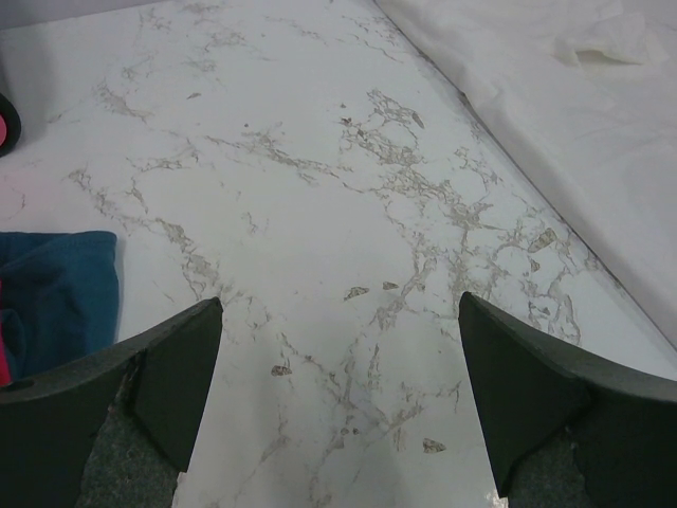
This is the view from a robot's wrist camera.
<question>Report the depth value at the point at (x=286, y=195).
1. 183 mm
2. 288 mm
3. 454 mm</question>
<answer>2</answer>
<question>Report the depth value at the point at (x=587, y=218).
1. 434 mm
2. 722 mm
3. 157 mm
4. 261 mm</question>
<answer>4</answer>
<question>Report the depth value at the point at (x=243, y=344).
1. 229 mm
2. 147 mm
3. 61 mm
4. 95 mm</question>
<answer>1</answer>
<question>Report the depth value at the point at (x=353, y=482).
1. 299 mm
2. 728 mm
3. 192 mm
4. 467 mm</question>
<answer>3</answer>
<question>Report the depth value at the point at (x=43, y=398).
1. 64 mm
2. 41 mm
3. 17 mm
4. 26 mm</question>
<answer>1</answer>
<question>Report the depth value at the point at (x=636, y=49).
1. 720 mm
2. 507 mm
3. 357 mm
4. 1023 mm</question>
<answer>3</answer>
